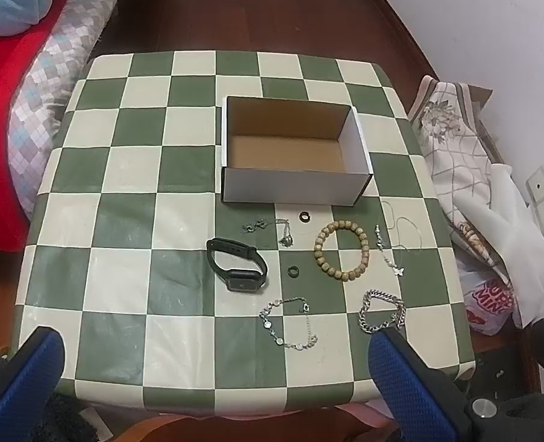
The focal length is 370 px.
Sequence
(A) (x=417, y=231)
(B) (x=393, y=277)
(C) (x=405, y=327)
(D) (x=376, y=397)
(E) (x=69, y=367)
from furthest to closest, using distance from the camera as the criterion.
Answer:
(A) (x=417, y=231) > (B) (x=393, y=277) > (C) (x=405, y=327) > (D) (x=376, y=397) > (E) (x=69, y=367)

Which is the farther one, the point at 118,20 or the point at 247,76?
the point at 118,20

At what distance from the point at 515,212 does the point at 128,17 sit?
1.636 meters

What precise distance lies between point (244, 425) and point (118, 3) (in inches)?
70.89

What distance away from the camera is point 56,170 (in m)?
0.451

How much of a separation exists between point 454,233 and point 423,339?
508 mm

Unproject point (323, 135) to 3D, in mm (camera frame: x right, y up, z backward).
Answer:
(79, 126, -535)

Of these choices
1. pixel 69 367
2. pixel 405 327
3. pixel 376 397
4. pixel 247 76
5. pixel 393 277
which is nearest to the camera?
pixel 69 367

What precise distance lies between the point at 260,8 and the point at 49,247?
1556 mm

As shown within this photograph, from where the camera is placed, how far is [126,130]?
1.648 feet

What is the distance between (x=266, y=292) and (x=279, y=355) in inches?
2.92

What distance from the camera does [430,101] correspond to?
90.0 centimetres

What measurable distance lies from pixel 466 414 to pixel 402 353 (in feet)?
0.095

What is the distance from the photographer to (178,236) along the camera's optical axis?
0.433 meters

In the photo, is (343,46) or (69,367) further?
(343,46)

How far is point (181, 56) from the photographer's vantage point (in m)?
0.604

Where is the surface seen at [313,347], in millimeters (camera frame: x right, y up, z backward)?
(49, -139, -392)

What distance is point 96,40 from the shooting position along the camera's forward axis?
26.84 inches

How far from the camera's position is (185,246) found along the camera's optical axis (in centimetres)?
42.8

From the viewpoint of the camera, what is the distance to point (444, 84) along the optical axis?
885 millimetres

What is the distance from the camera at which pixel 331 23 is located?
60.80 inches

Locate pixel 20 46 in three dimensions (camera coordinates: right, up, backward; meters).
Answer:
(-0.456, 0.333, -0.515)

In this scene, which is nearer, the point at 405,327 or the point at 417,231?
the point at 405,327
